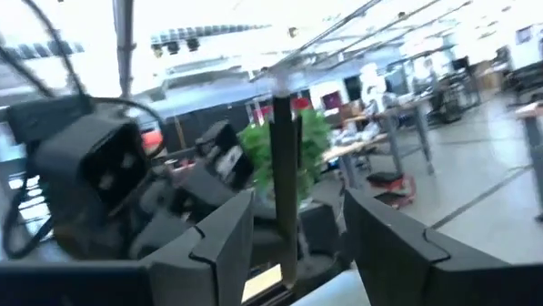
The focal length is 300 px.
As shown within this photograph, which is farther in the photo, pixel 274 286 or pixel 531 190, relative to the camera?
pixel 531 190

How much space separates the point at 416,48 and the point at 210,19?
10.777 feet

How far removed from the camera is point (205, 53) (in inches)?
175.56

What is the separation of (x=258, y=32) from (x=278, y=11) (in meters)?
0.423

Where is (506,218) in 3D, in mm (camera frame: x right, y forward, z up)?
(1848, 2315, -512)

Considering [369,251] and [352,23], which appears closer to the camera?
[369,251]

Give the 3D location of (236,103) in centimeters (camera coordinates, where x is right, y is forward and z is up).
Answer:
(-58.8, 483.7, 81.6)

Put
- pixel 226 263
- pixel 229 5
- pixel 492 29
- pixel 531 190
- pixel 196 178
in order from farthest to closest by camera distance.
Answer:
pixel 492 29
pixel 229 5
pixel 531 190
pixel 196 178
pixel 226 263

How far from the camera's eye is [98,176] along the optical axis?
0.169 metres

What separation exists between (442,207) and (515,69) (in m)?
3.051

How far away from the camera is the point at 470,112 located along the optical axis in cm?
497.2

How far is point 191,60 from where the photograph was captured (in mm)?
4464

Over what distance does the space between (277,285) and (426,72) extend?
5.041 metres

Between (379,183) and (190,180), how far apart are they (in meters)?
3.307

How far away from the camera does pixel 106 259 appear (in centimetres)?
19.8

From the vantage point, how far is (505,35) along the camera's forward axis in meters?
4.314

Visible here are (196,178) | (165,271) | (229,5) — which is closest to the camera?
(165,271)

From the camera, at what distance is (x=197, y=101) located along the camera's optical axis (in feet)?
15.342

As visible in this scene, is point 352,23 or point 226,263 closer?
point 226,263

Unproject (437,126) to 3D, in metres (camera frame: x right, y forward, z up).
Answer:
(2.893, 5.112, 0.468)

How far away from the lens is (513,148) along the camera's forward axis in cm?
372.4

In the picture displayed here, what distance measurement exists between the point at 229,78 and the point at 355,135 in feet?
8.164

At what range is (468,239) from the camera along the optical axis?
2.169m
